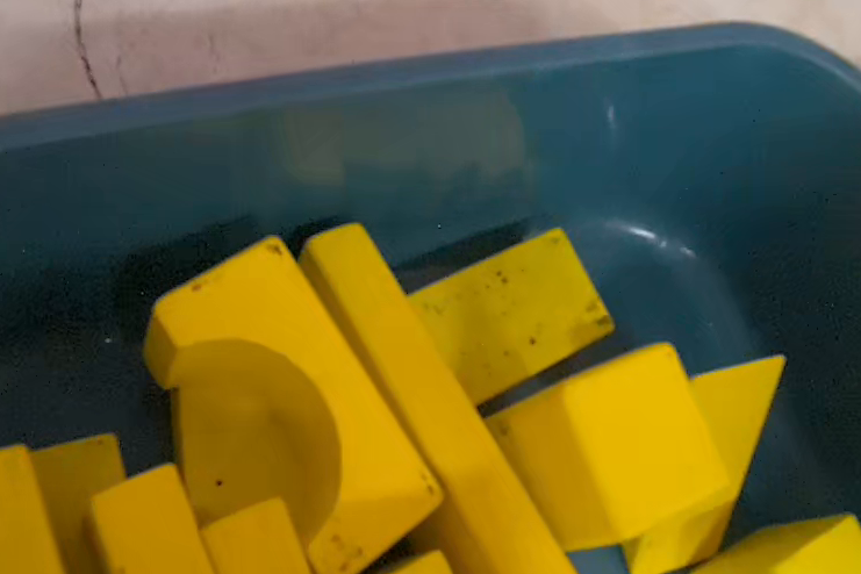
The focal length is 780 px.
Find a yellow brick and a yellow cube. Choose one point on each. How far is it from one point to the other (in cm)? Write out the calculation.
Yellow brick: at (246, 334), depth ≈ 14.5 cm
Yellow cube: at (610, 445), depth ≈ 14.3 cm
Gap across the image ≈ 6.9 cm
Depth gap = 14.5 - 14.3 = 0.2 cm
Straight-line distance = √(gap across the image² + depth gap²) = √(6.9² + 0.2²) = 6.9 cm
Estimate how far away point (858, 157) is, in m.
0.189
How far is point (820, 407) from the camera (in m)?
0.214
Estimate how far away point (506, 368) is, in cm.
19.2
